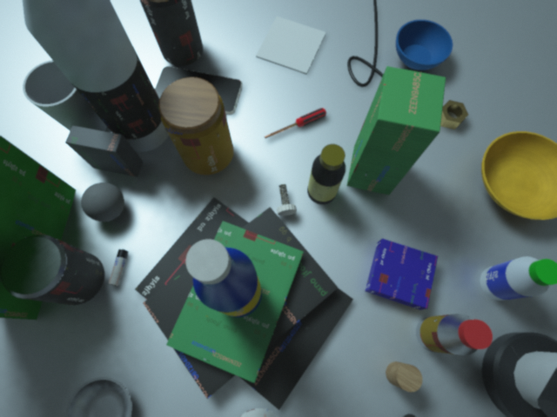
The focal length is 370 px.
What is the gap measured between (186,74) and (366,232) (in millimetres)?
396

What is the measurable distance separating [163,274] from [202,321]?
0.097 m

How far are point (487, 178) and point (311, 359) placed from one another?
1.240 feet

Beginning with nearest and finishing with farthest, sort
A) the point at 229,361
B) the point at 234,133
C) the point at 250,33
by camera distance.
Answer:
the point at 229,361
the point at 234,133
the point at 250,33

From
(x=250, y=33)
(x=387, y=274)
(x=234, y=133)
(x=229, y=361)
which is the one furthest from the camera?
(x=250, y=33)

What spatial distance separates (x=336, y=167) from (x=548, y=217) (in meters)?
0.317

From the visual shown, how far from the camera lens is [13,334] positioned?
0.505 meters

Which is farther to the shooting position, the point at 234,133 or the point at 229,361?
the point at 234,133

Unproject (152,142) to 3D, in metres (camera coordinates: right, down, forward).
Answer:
(-0.195, -0.103, 0.578)

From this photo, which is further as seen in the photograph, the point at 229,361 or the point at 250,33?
the point at 250,33

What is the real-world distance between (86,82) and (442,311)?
0.540 meters

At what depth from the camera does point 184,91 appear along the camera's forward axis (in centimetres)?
46.7

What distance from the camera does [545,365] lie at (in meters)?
0.415

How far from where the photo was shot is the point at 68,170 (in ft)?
1.912

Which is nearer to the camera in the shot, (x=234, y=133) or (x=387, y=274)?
(x=387, y=274)

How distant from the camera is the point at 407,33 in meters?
0.645

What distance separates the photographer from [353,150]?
0.586 meters

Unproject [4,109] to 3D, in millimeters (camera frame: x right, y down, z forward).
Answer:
(-453, -165, 618)

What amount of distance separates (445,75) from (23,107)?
2.337 feet

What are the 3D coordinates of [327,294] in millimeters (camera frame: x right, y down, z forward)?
(65, 115, 496)

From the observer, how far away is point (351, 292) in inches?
20.64

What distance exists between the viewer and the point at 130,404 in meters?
0.455

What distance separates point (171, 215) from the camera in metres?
0.560
